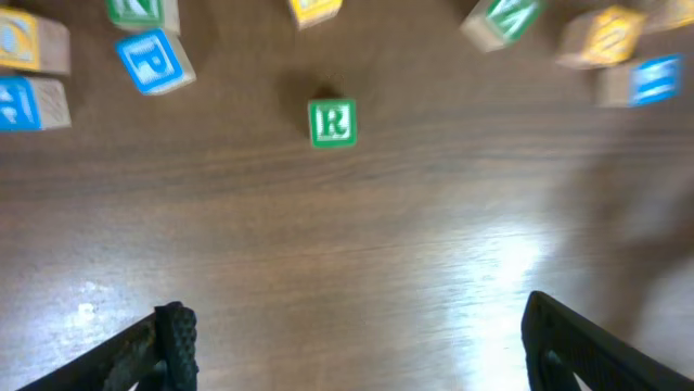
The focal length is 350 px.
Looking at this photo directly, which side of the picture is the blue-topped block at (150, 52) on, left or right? left
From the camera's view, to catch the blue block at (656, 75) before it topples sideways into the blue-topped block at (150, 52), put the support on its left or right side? left
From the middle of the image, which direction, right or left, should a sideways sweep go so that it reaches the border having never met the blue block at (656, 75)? left
